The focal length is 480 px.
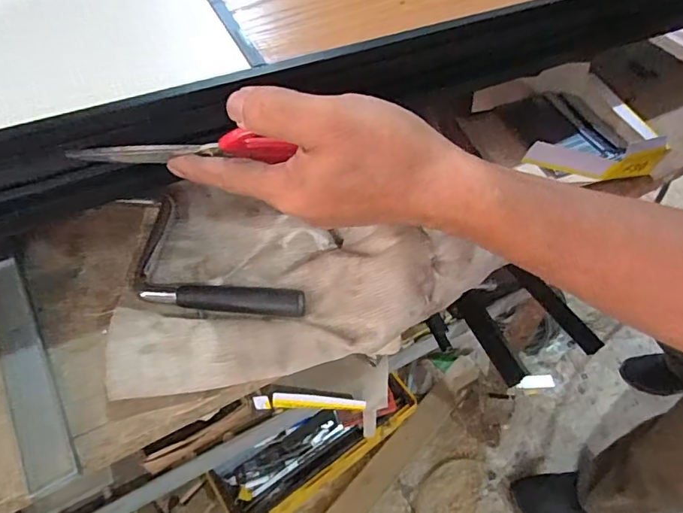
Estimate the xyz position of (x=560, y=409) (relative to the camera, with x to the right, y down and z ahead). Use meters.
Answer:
(0.552, 0.384, 1.183)

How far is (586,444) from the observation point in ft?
3.673

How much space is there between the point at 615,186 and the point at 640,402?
0.979 meters

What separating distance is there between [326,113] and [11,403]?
274 mm

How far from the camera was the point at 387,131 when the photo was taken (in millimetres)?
235

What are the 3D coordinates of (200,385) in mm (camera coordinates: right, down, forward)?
(-90, 83, 318)

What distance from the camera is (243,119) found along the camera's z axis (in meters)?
0.254

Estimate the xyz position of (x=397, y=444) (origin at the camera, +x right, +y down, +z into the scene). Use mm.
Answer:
(131, 438, 1123)

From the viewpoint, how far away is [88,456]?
0.995 ft

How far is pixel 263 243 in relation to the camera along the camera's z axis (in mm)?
373

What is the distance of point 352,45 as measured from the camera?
0.334 metres

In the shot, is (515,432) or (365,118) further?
(515,432)

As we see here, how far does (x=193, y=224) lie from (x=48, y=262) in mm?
113

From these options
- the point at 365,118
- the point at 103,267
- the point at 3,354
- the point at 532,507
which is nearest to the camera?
the point at 365,118

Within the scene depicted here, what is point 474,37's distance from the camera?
1.213 feet

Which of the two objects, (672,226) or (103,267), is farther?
(103,267)

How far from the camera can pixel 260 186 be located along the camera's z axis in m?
0.271

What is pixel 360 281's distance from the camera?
0.322m

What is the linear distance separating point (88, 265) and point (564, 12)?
1.438 feet

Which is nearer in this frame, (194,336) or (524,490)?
(194,336)

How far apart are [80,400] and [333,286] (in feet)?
0.594

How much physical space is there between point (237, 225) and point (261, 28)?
5.75 inches

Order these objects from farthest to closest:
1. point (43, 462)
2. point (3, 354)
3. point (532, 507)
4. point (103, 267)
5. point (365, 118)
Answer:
point (532, 507) > point (103, 267) > point (3, 354) > point (43, 462) > point (365, 118)
